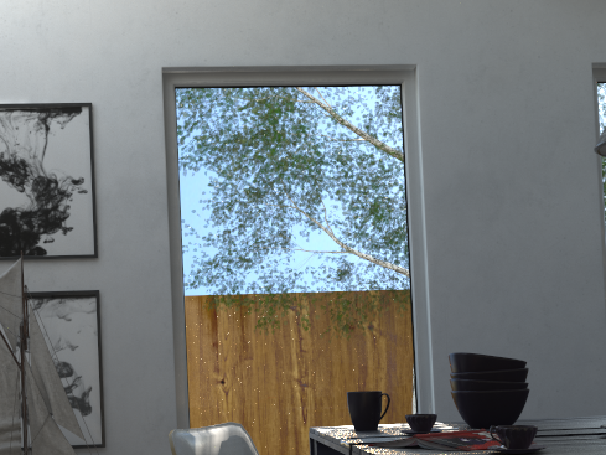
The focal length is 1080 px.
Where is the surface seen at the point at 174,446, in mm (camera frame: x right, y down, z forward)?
(-356, 596, 2897)

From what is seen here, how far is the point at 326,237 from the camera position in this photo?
4.23 m

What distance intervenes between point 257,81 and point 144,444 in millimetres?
1458

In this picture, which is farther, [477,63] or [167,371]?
[477,63]

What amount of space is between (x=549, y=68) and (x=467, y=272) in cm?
87

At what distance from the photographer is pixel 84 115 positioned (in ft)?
13.4

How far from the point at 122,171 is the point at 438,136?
122 cm

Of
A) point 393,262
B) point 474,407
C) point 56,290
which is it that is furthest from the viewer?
point 393,262

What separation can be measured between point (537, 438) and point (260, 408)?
1751 millimetres

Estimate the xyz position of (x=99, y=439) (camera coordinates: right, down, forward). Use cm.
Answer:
(-76, 78, 393)

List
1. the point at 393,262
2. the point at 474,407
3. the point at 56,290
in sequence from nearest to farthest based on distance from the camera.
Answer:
the point at 474,407
the point at 56,290
the point at 393,262

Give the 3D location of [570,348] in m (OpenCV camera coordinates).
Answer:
(1.03, 0.47, 4.20)

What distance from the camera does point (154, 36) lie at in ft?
13.7

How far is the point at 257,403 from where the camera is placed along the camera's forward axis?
4.12 m

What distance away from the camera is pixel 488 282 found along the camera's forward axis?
4.19 m

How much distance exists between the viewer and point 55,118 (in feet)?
13.3

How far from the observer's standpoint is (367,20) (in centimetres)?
427

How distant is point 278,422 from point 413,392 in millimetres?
542

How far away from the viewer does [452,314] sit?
4159mm

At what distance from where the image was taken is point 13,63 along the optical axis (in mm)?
4087

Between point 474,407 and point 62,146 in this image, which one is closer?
point 474,407

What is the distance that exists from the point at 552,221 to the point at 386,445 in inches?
81.2
